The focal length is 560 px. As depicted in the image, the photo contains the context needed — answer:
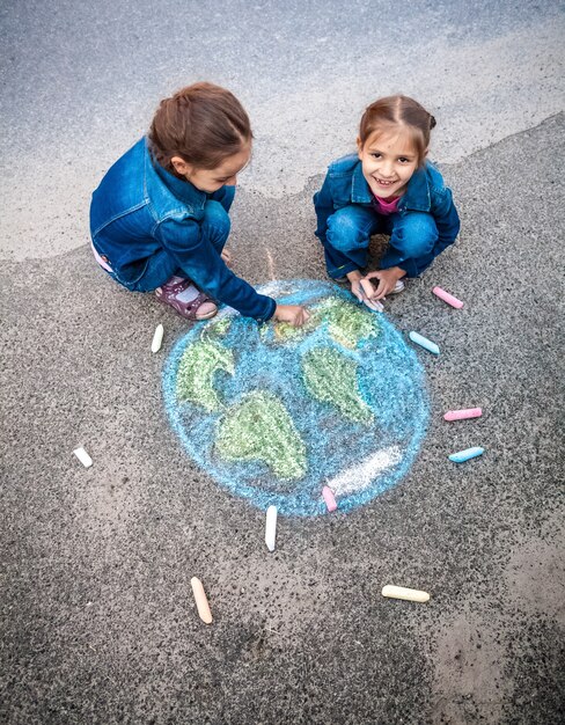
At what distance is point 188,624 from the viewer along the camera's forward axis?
7.28 feet

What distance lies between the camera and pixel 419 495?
246 centimetres

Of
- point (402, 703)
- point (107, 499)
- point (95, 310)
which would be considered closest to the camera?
point (402, 703)

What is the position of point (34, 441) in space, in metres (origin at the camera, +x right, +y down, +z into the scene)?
(-1.18, 0.38, 2.67)

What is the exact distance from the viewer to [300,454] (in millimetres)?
2574

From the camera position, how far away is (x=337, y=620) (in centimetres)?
220

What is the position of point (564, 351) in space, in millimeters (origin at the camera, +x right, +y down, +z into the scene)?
(1418, -55, 2826)

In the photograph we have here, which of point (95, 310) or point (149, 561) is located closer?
point (149, 561)

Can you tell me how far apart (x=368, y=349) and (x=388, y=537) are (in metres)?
0.96

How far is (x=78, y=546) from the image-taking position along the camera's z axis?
7.88 feet

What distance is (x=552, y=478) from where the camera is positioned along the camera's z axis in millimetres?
2469

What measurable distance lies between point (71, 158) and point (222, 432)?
2.37 m

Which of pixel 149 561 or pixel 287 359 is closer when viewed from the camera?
pixel 149 561

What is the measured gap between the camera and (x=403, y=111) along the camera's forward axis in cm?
236

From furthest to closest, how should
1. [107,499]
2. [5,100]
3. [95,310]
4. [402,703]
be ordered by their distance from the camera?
[5,100]
[95,310]
[107,499]
[402,703]

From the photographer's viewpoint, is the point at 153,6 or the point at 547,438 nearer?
the point at 547,438

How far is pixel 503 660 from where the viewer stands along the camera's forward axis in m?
2.11

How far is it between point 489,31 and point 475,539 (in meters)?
4.02

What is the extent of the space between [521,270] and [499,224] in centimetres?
37

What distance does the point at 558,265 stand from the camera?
3113 millimetres

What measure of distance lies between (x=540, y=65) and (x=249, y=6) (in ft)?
7.81

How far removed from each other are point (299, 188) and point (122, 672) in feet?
9.13

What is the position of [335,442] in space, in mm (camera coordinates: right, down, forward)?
(244, 373, 2604)
